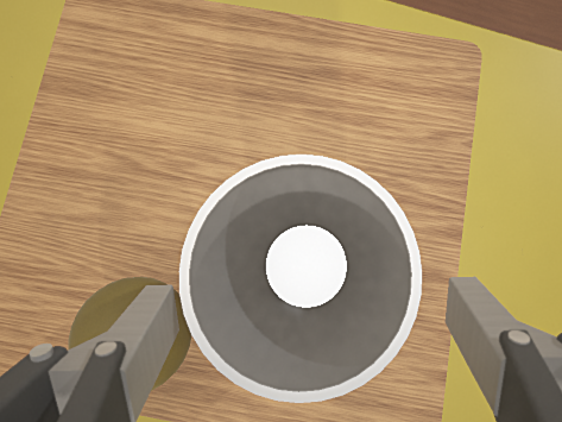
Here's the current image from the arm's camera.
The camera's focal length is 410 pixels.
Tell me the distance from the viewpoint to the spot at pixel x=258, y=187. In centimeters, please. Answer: 14.5 centimetres
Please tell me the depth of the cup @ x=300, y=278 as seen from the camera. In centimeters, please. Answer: 23.6 centimetres
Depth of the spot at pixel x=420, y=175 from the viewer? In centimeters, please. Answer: 24.1 centimetres
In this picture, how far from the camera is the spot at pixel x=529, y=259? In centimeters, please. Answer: 23.1 centimetres
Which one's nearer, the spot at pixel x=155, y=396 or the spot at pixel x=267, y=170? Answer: The spot at pixel x=267, y=170
